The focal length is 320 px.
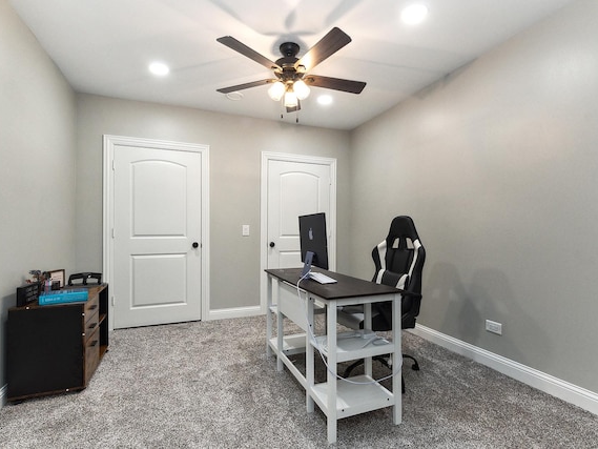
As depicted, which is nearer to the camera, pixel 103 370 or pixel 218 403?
pixel 218 403

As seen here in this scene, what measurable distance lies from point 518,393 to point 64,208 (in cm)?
403

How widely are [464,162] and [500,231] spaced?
0.70 metres

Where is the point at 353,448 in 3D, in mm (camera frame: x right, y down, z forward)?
(277, 1131, 1607)

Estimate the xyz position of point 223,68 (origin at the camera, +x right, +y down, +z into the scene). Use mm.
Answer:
(-680, -1402, 2886)

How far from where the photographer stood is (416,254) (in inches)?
90.5

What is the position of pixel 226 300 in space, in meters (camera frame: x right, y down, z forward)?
(-0.89, 0.94, 3.97)

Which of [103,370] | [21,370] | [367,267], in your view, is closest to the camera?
[21,370]

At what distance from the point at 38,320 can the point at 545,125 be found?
143 inches

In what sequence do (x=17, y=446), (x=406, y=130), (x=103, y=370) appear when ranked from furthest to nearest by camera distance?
1. (x=406, y=130)
2. (x=103, y=370)
3. (x=17, y=446)

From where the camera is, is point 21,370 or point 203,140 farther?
point 203,140

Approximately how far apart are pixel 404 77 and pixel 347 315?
2282mm

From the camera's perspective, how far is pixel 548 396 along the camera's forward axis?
2.08m

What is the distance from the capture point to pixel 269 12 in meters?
2.13

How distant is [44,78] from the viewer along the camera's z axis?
8.54 ft

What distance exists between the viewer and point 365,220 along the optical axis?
4.27m

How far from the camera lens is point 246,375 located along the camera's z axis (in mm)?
2416

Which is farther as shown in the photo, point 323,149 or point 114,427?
point 323,149

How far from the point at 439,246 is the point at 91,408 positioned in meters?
3.01

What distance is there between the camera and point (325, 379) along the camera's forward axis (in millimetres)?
2331

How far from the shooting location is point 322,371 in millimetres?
2447

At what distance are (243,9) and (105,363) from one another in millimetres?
2901

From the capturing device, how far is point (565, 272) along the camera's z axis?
207cm
